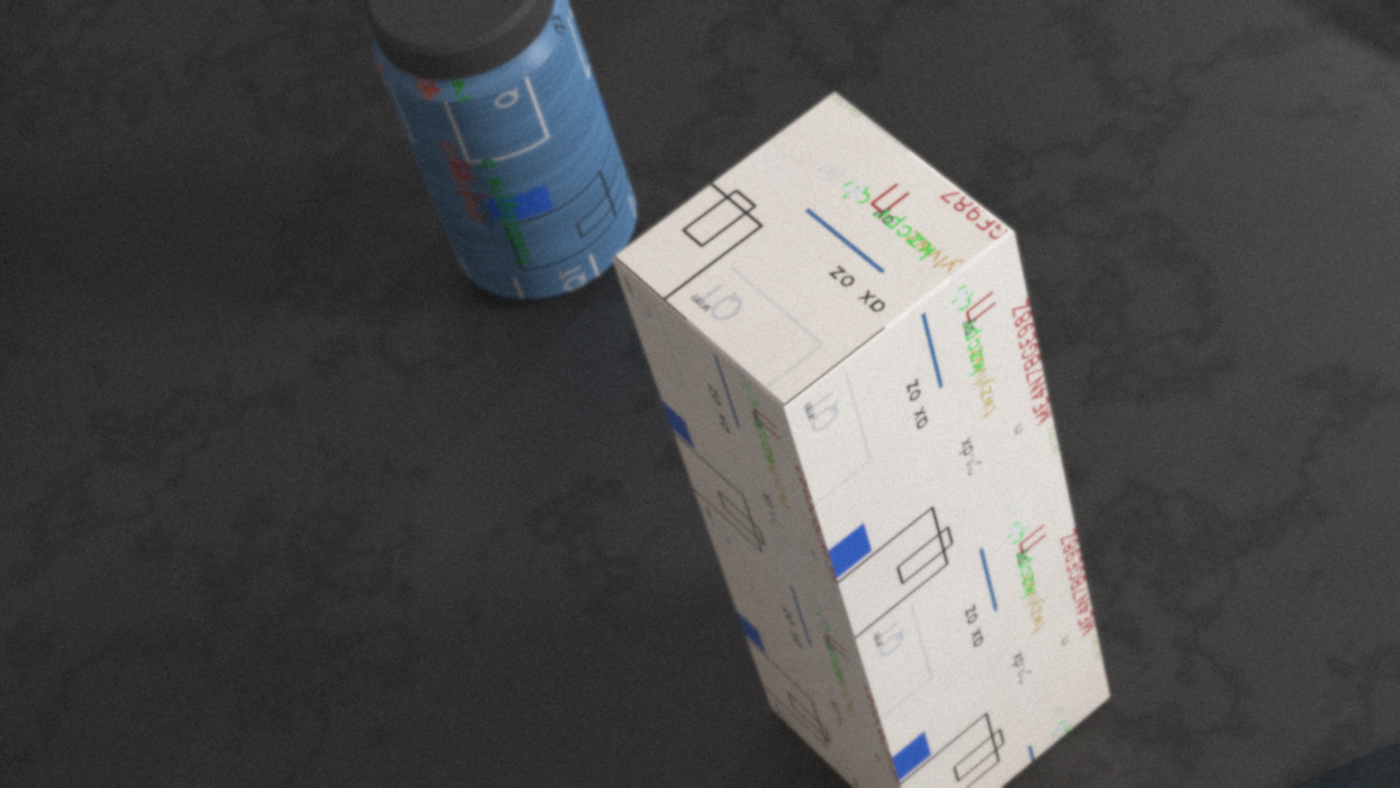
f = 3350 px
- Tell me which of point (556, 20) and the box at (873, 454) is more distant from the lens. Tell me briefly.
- Between point (556, 20) and the box at (873, 454), the object deeper in the scene is point (556, 20).
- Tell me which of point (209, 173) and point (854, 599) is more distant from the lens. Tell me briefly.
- Between point (209, 173) and point (854, 599), the object deeper in the scene is point (209, 173).
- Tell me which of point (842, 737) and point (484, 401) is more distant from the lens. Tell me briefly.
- Between point (842, 737) and point (484, 401), the object deeper in the scene is point (484, 401).
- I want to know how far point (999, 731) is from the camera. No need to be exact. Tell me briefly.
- Point (999, 731) lies at roughly 920 mm from the camera.
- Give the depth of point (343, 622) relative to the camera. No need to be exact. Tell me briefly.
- In this image, the depth of point (343, 622) is roughly 1021 mm.
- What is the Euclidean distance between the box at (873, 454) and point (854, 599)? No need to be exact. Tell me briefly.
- The real-world distance between the box at (873, 454) and point (854, 599) is approximately 48 mm.
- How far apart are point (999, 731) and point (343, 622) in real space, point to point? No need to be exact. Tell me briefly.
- Going straight from point (999, 731) to point (343, 622) covers 217 mm.
